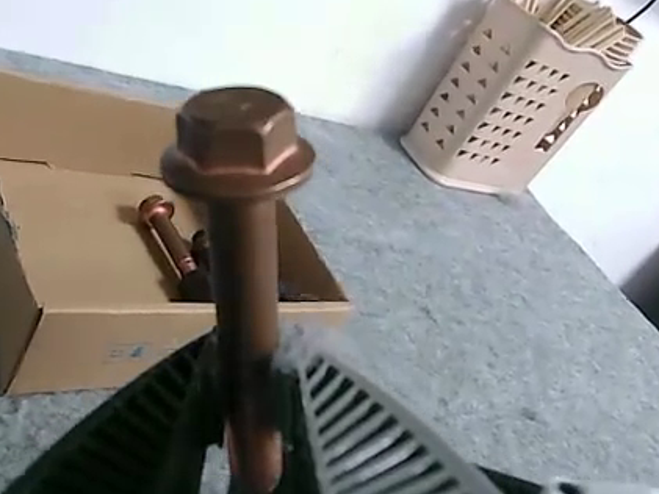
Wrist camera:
<question>What depth does the camera see the beige perforated holder at pixel <511, 96> at in metres? Tell me briefly.</question>
<answer>That's 0.613 m.</answer>
<question>From this vantage point, how far off is the spot at pixel <248, 211> in metres? Tell me briefly.</question>
<answer>It's roughly 0.096 m from the lens.</answer>
<question>Please determine how far apart the beige perforated holder at pixel <511, 96> and the spot at pixel <302, 168> are. In metres, please. Tell me briefly.</question>
<answer>It's about 0.551 m.</answer>
<question>Let me know the depth of the spot at pixel <371, 116>. In metres, please. Tell me briefly.</question>
<answer>0.664 m.</answer>
<question>Give me the depth of the spot at pixel <456, 28>. In metres, please. Tell me briefly.</question>
<answer>It's roughly 0.637 m from the lens.</answer>
<question>What's the as-the-crow-flies distance from the spot at pixel <387, 204> to the spot at pixel <371, 116> in metres? Tell me briefly.</question>
<answer>I'd say 0.117 m.</answer>
